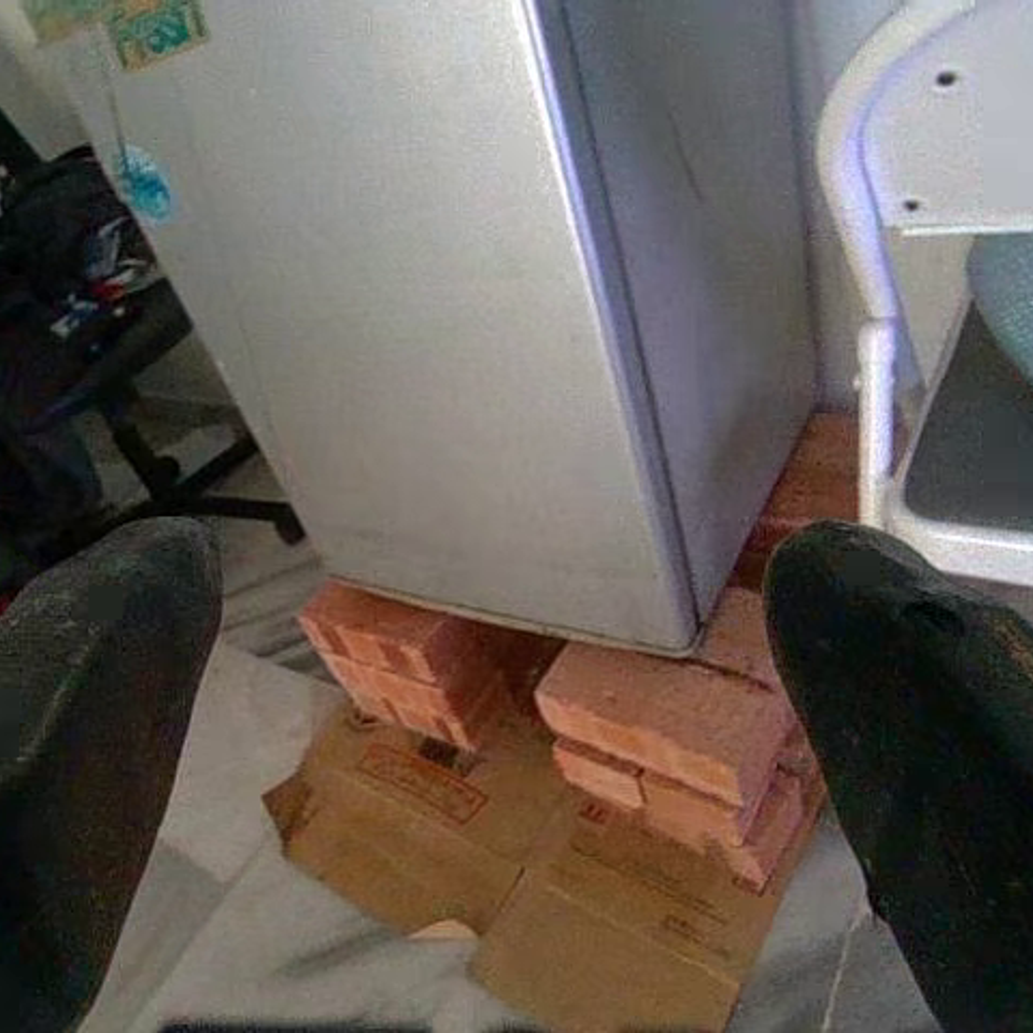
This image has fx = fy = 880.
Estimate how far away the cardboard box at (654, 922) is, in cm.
85.3
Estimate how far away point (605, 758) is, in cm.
85.2
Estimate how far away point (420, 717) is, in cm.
107.9
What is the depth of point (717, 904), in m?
0.833
